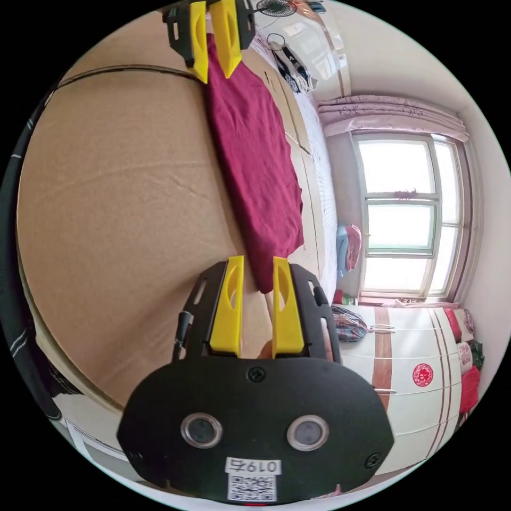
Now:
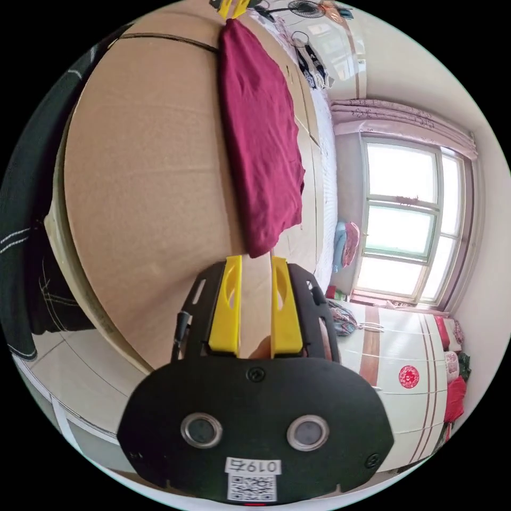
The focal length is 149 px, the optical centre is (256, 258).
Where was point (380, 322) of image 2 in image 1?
[390, 322]
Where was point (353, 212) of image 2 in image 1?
[353, 214]
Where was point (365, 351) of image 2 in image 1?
[378, 354]
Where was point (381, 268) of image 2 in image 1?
[386, 266]
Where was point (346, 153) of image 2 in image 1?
[339, 155]
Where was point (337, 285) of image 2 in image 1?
[343, 289]
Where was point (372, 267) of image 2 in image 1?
[377, 267]
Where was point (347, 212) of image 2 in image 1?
[347, 214]
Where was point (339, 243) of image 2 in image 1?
[342, 248]
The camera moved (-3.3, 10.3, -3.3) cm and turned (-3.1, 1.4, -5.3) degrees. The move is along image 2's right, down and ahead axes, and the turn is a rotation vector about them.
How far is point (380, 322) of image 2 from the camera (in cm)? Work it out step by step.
In image 1: (390, 322)
Lens distortion: too large to triangulate
Depth by eye ≈ 239.8 cm
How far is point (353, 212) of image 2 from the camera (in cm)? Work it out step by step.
In image 1: (353, 214)
Lens distortion: too large to triangulate
Depth by eye ≈ 289.6 cm
